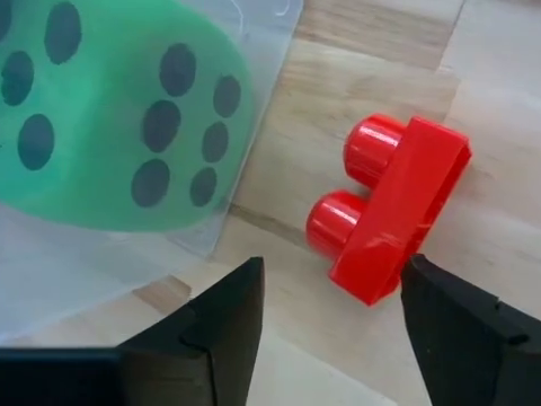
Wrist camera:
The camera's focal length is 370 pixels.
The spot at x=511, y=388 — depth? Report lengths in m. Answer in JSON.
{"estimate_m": 0.054}
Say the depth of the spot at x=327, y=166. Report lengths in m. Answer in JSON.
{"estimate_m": 0.160}
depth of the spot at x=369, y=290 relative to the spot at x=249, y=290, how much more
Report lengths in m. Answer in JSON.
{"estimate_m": 0.039}
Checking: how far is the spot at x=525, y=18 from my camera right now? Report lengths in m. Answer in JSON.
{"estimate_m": 0.126}
